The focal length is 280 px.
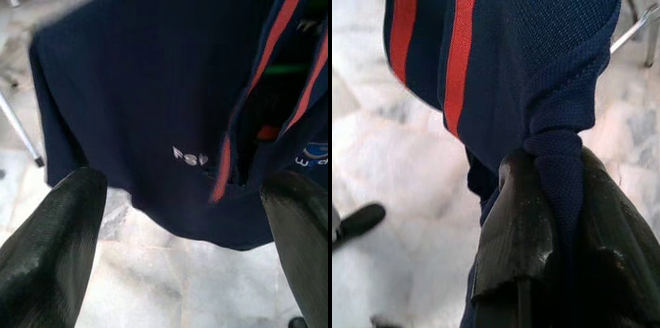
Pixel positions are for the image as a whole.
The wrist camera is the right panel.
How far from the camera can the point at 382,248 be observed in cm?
74.4

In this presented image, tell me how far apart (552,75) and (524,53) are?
0.038ft

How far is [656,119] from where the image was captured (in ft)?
3.32

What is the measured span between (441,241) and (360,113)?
1.592 feet

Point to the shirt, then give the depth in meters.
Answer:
(559, 157), 0.065 meters

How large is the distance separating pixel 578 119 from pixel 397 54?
0.17 metres

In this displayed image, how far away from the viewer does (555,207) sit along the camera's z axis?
0.197ft

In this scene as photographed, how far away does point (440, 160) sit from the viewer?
2.821ft

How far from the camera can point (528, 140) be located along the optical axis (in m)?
0.07

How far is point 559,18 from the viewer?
0.226ft

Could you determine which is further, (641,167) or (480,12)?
(641,167)

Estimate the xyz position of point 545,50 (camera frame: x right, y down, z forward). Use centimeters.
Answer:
(1.3, -3.0, 7.1)

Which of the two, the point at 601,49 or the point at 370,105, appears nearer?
the point at 601,49

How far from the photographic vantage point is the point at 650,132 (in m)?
0.99

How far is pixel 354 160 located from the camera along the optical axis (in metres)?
0.82

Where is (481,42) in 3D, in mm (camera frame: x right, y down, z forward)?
(-7, -58, 129)

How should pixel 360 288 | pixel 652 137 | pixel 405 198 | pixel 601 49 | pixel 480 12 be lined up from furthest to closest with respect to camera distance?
pixel 652 137 > pixel 405 198 > pixel 360 288 > pixel 480 12 > pixel 601 49

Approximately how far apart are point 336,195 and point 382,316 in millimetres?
344
